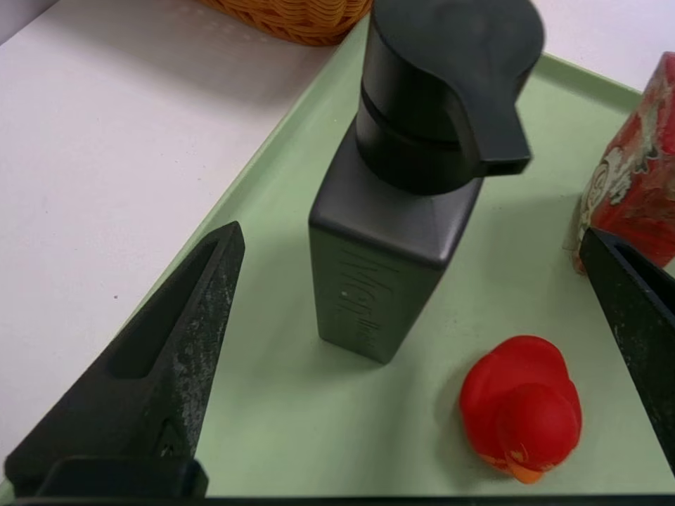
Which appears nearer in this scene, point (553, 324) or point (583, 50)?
point (553, 324)

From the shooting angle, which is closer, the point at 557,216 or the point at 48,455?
the point at 48,455

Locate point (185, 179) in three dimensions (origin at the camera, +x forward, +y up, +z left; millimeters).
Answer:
(228, 36, 73)

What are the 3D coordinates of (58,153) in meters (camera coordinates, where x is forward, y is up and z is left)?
(0.235, 0.049, 0.137)

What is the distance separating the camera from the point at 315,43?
26.2 centimetres

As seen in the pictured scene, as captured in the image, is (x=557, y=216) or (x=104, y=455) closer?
(x=104, y=455)

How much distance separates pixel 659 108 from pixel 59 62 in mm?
291

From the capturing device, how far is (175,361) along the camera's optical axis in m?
0.083

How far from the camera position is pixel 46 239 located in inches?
8.43

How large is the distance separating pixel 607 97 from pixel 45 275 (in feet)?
0.993

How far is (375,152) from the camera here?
0.097m

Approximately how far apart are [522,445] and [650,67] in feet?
0.853

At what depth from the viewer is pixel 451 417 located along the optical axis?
176 millimetres

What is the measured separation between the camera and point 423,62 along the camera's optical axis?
0.242 feet

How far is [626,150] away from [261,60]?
196 millimetres

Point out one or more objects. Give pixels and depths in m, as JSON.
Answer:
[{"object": "duck", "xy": [522, 407], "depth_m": 0.142}]

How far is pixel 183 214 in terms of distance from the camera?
0.219m

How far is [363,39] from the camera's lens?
0.865 ft
